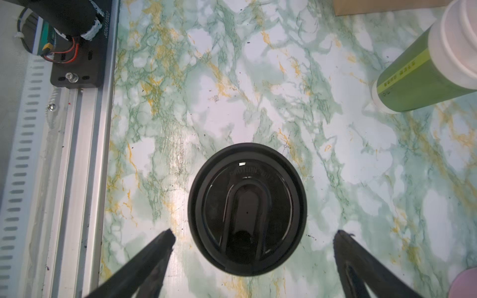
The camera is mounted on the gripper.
how should u move the fingers to reach the black lid at column 247, row 199 (side, height, depth)
Use centimeters.
left by 0.1 cm, up by 0.7 cm, forward by 2.3 cm
